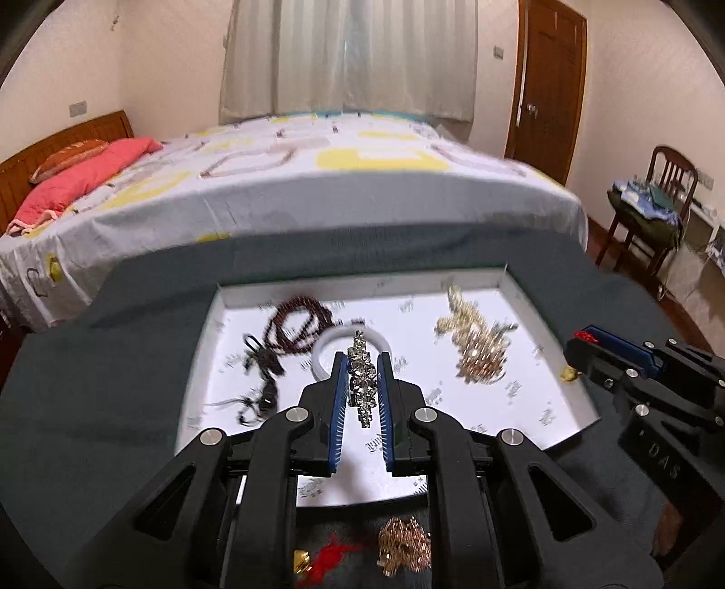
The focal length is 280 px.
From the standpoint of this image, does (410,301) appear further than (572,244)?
No

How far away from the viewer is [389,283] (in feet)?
0.96

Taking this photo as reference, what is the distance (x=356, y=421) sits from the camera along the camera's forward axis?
0.19 metres

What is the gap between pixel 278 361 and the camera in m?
0.23

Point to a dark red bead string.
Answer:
(294, 326)

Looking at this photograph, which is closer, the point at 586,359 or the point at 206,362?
the point at 586,359

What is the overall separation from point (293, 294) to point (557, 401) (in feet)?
0.92

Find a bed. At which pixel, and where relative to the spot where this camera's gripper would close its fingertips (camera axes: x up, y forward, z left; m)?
[317, 181], offset (0.219, 0.306, 0.075)

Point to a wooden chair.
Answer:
(658, 230)

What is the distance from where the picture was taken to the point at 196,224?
0.43 meters

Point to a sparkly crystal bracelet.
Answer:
[362, 385]

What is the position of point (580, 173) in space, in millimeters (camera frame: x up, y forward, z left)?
(1091, 1799, -1994)

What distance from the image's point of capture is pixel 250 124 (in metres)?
1.27

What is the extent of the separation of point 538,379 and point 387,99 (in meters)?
1.76

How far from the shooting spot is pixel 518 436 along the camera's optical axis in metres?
0.06

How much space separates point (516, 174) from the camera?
52.9cm

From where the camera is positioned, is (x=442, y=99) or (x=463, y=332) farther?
(x=442, y=99)

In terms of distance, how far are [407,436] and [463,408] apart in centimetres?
15.8

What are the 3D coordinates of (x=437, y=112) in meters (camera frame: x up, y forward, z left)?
(1.178, 1.504, -0.491)

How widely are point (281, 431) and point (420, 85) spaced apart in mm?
1904

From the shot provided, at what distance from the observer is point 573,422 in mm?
177

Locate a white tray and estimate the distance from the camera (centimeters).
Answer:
[511, 281], 28.9 centimeters
